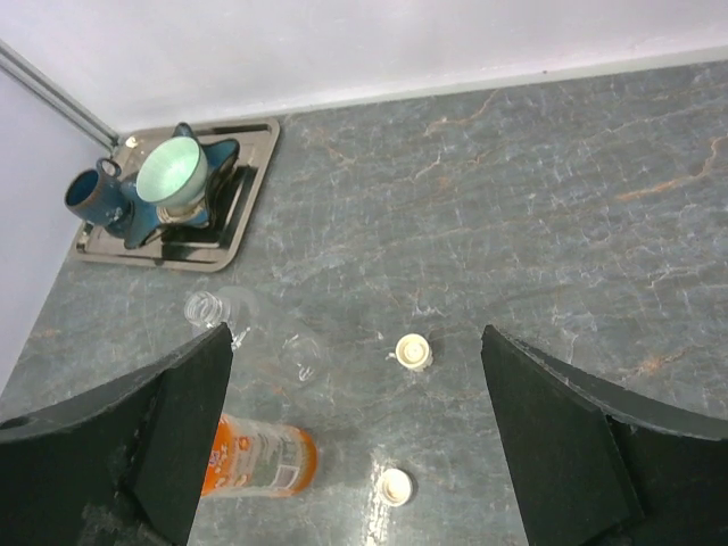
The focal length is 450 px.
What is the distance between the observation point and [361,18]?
53.7 cm

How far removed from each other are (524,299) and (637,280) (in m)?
0.100

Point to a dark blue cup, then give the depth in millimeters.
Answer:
[91,193], 667 millimeters

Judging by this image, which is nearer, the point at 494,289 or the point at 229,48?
the point at 494,289

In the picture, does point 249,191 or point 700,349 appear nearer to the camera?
point 700,349

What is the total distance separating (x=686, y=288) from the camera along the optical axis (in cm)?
38.6

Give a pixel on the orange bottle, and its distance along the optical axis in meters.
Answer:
[256,457], 0.348 meters

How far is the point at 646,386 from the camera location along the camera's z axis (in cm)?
36.8

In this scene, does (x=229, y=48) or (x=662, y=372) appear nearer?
(x=662, y=372)

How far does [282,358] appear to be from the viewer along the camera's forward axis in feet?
1.622

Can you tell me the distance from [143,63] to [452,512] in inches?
28.84

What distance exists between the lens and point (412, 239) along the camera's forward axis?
1.666 feet

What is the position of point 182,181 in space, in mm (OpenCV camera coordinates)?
(-243, -125, 600)

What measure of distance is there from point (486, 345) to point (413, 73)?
1.763ft

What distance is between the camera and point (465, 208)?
1.636ft

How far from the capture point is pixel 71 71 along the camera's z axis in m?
0.723

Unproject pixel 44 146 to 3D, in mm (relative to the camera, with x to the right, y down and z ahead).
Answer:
(-557, -224, 773)

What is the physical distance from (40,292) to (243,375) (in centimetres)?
50.9

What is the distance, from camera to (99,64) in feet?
2.285

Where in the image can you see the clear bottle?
(243, 324)
